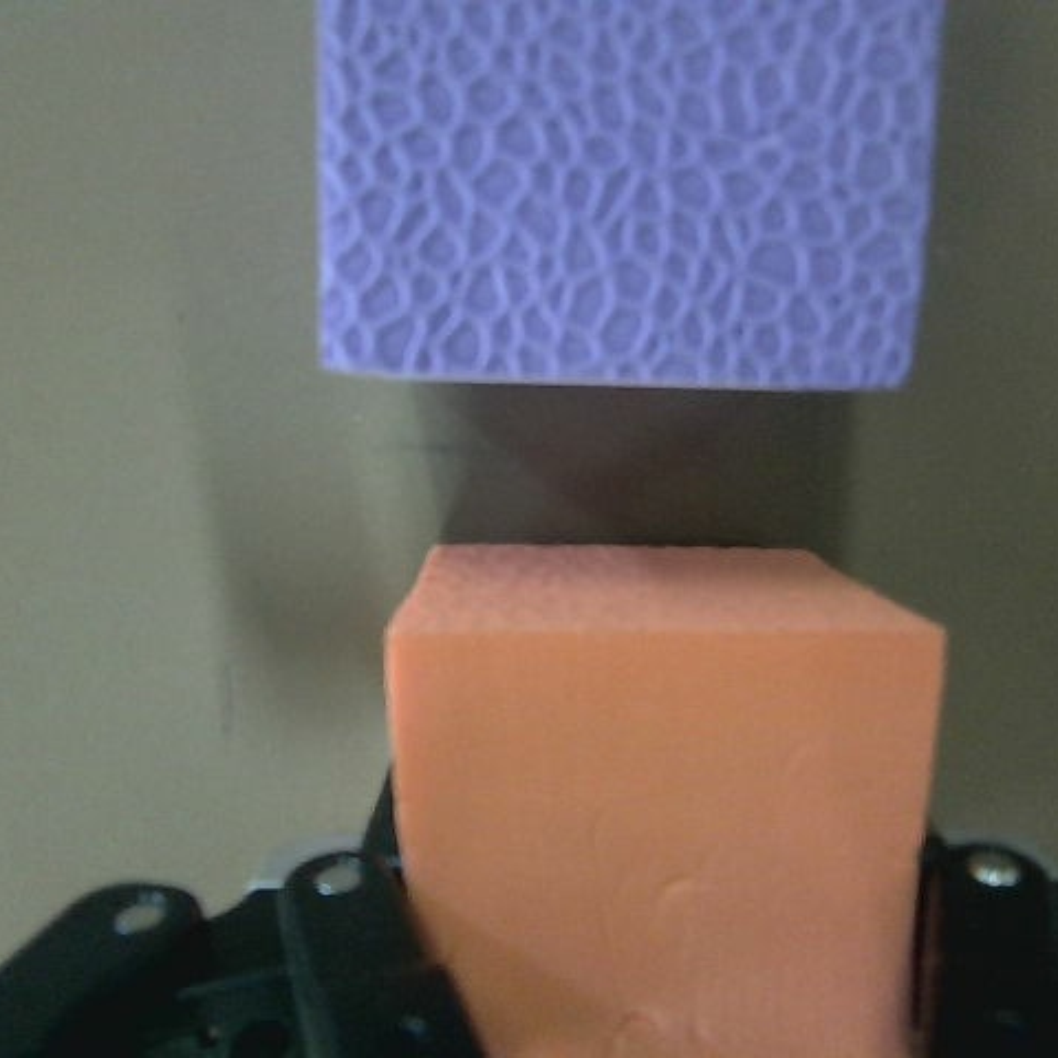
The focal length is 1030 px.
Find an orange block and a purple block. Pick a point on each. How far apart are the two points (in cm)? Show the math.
Orange block: pixel (666, 748), depth: about 10.5 cm
Purple block: pixel (622, 192), depth: about 9.9 cm
Offset across the image: about 5.5 cm
Depth offset = 10.5 - 9.9 = 0.6 cm
Straight-line distance = sqrt(offset across the image^2 + depth offset^2) = sqrt(5.5^2 + 0.6^2) = 5.5 cm
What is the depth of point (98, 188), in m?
0.160
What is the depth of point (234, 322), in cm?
16.3
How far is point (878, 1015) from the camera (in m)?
0.079
